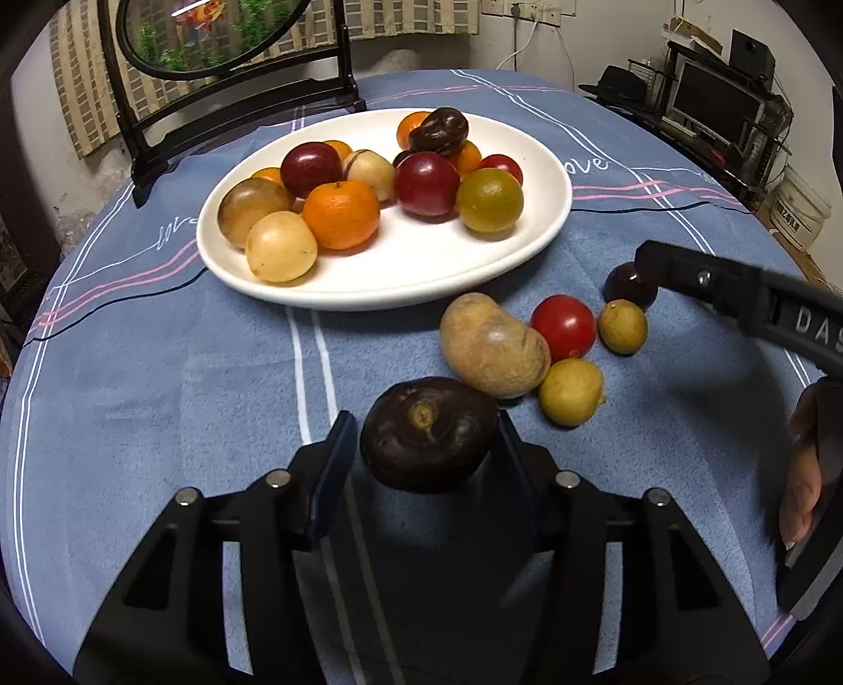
Would the plate at pixel 548,232 be on the left or right hand side of a person facing the camera head-on?
left
Starting from the middle of the photo, should the arm slide left or right to touch the plate at pixel 548,232?
right
